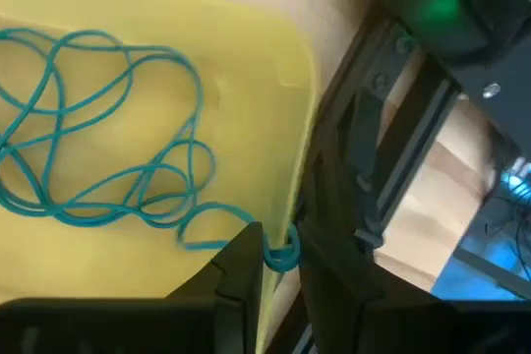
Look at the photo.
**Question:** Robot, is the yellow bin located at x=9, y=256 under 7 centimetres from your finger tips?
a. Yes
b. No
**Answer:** b. No

